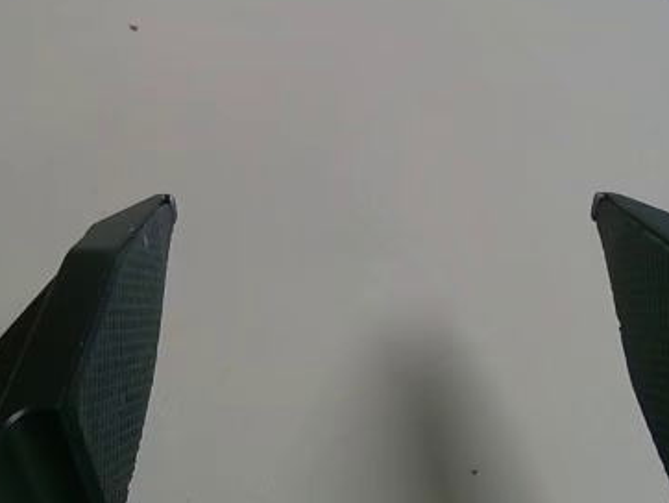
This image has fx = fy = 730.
- i need the depth for the spot at pixel (250, 472)
- 5.3 inches
- What is the direct line distance between the spot at pixel (250, 472) and the spot at pixel (52, 320)?
- 2.7 inches
- closer to camera: the spot at pixel (516, 132) or the spot at pixel (614, 272)?
- the spot at pixel (614, 272)
- Let me check the distance from the spot at pixel (516, 132) to the spot at pixel (32, 418).
- 6.3 inches
- Distance between the spot at pixel (387, 60) and the spot at pixel (614, 272) please
- 5.1 inches
